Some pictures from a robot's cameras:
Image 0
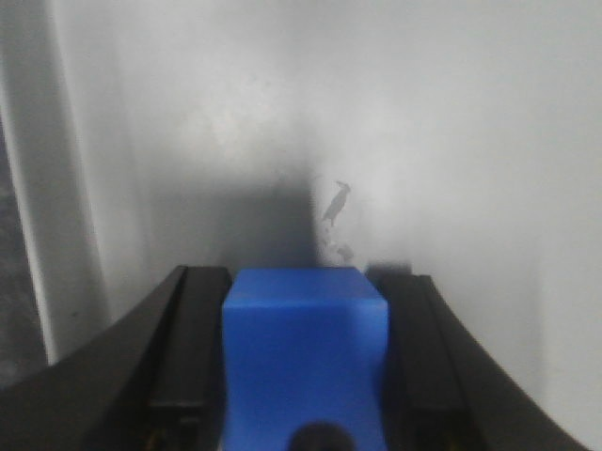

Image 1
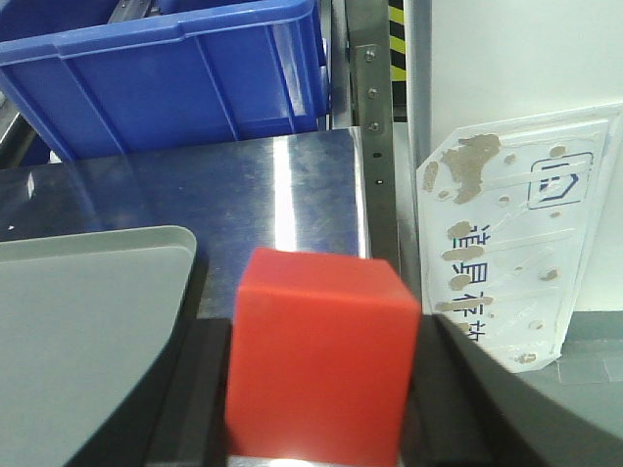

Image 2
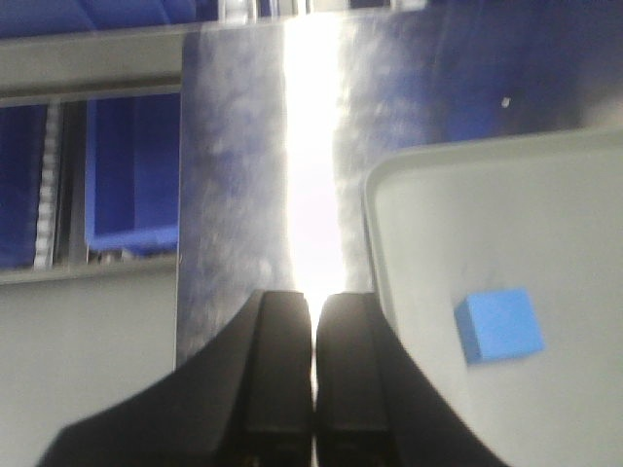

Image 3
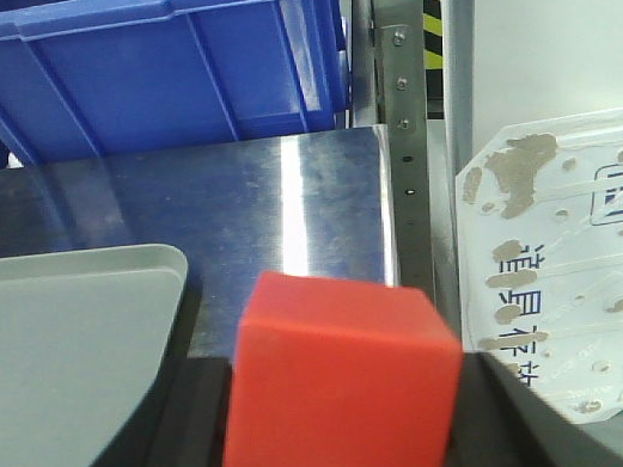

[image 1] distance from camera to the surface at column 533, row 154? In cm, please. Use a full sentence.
The surface at column 533, row 154 lies at roughly 77.4 cm from the camera.
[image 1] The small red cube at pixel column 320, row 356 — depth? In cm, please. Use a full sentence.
The distance from the camera to the small red cube at pixel column 320, row 356 comes out to 9.1 cm.
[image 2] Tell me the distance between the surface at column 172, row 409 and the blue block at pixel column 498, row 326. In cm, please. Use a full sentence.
The estimated distance from the blue block at pixel column 498, row 326 to the surface at column 172, row 409 is 24.0 cm.
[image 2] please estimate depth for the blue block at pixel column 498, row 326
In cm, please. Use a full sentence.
In camera coordinates, the blue block at pixel column 498, row 326 has a depth of 27.0 cm.
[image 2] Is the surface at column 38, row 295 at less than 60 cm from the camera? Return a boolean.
False
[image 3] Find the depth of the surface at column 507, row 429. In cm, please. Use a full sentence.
The surface at column 507, row 429 appears at a camera distance of 9.8 cm.
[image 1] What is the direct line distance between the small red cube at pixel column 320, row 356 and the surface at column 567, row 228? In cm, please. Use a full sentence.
As the crow flies, the small red cube at pixel column 320, row 356 to the surface at column 567, row 228 is 91.1 cm.
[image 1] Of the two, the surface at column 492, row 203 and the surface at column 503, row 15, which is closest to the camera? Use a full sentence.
Out of the surface at column 492, row 203 and the surface at column 503, row 15, closest to the camera is the surface at column 503, row 15.
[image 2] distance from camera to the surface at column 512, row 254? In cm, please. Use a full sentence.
The depth of the surface at column 512, row 254 is 32.2 cm.
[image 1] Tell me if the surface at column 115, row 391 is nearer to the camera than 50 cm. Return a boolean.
True
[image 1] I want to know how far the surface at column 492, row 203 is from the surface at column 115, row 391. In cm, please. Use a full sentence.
The estimated distance from the surface at column 115, row 391 to the surface at column 492, row 203 is 69.2 cm.
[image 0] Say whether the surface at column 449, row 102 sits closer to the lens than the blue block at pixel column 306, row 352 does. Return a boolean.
False
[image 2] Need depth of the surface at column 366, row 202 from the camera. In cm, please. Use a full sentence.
Along the camera's viewing axis, the surface at column 366, row 202 is 33.7 cm out.
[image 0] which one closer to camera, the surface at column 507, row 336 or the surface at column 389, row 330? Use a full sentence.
Comparing how far the surface at column 507, row 336 and the surface at column 389, row 330 are from the camera, the nearer is the surface at column 389, row 330.
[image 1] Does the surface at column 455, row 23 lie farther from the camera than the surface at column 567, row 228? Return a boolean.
False
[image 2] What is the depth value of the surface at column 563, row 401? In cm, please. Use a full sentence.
Measured from the camera, the surface at column 563, row 401 is 28.5 cm away.
